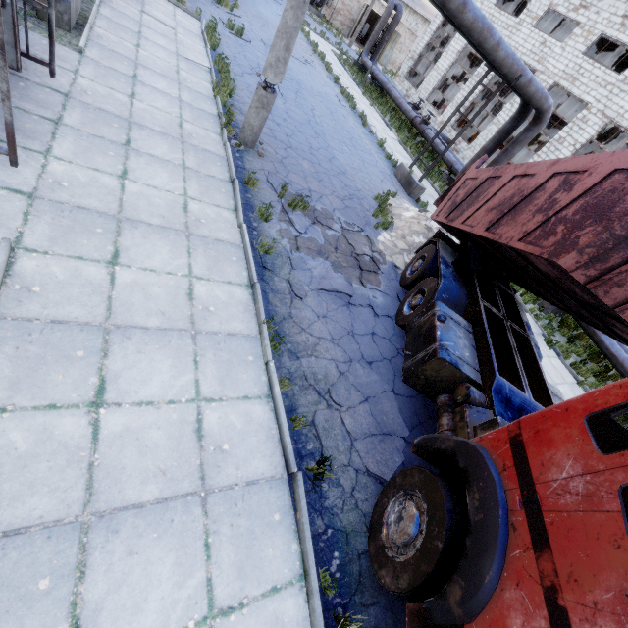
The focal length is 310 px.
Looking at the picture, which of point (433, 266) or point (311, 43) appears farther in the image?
point (311, 43)

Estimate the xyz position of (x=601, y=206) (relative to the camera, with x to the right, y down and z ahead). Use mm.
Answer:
(3242, -1214, 3547)

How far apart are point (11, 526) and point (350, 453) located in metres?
3.57

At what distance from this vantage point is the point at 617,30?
1644 cm

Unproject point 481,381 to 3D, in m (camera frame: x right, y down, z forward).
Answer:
(2.46, 0.99, 4.61)

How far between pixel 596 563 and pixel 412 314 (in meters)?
4.79

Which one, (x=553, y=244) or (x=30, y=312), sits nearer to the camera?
(x=30, y=312)

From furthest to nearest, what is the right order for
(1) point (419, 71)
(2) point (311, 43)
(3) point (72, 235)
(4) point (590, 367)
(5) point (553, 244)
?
(1) point (419, 71)
(2) point (311, 43)
(4) point (590, 367)
(3) point (72, 235)
(5) point (553, 244)

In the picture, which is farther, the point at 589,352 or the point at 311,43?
the point at 311,43

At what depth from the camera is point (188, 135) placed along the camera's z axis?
7207 millimetres

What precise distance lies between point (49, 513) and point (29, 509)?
0.14m

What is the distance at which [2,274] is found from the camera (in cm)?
343

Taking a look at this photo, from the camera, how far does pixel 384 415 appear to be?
17.3ft

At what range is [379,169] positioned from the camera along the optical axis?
13.7 meters

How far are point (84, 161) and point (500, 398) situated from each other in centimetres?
738

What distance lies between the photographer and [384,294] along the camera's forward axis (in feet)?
24.8

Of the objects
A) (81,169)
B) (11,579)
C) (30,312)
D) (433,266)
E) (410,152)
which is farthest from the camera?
(410,152)

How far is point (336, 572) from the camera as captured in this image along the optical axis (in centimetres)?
351

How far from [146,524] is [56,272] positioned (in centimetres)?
307

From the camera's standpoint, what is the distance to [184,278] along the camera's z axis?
4.79 metres

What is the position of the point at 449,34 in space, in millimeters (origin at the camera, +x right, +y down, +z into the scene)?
(10976, -22546, 25359)

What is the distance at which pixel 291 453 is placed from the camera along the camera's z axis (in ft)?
12.8

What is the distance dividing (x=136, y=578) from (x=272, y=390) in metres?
2.28
